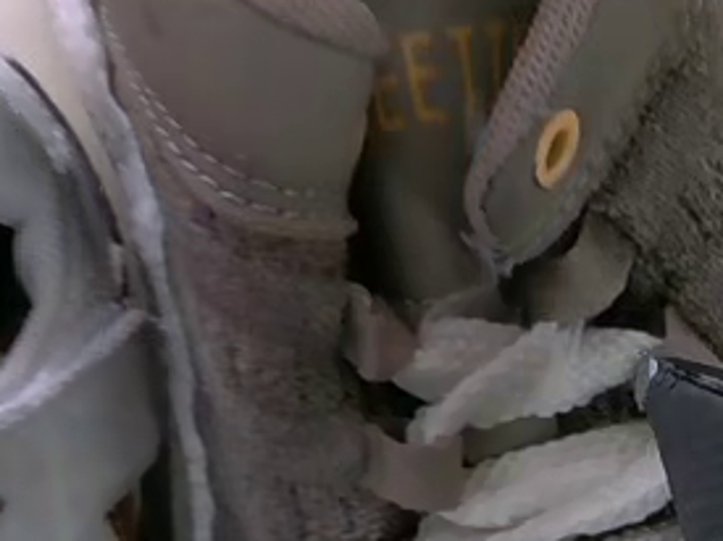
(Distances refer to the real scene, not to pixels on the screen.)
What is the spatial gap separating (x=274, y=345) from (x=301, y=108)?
28 millimetres

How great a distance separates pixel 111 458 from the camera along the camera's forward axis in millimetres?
133

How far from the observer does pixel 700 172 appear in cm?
11.7

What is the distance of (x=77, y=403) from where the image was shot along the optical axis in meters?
0.127

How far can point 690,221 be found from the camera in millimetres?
117

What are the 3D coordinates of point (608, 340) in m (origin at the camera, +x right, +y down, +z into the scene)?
(0.026, 0.008, 0.119)

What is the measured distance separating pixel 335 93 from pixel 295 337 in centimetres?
2.9

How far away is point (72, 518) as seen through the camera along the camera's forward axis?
12.9 centimetres

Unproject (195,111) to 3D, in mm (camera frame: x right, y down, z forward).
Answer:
(-17, -17, 107)

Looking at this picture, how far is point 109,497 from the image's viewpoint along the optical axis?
0.134 metres

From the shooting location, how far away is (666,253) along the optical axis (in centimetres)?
11.7

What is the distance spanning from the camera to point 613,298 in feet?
0.384

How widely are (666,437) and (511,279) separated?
0.081ft

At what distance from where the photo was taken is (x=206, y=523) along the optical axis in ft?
0.474

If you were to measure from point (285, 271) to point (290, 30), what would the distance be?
1.06 inches

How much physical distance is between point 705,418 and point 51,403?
7.3cm

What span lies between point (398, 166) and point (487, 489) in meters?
0.037

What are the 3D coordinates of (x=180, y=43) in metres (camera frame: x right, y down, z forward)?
(-0.018, -0.023, 0.104)
